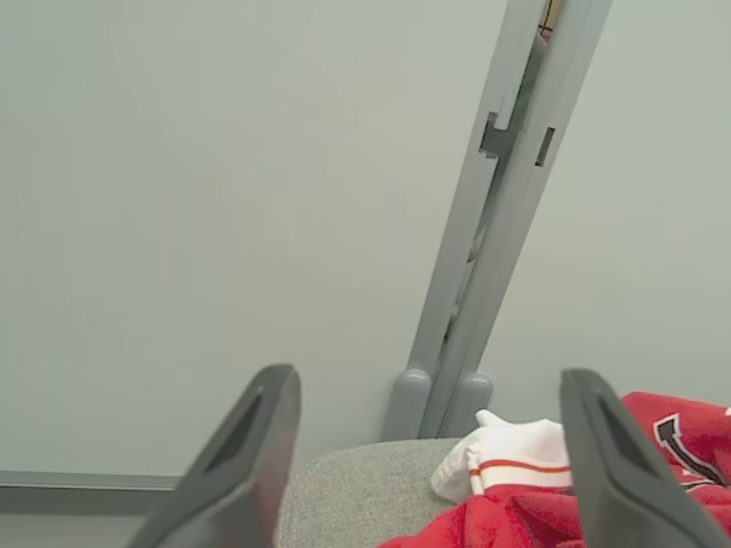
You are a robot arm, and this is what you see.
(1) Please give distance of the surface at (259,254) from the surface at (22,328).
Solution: 8.5 in
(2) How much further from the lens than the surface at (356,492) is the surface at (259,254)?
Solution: 9.4 in
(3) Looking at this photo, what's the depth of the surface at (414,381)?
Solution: 25.9 in
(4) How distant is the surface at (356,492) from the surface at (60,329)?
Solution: 14.3 in
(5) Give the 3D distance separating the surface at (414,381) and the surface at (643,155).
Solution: 12.1 in
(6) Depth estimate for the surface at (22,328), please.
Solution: 22.9 in
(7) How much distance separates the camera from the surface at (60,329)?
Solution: 23.1 in
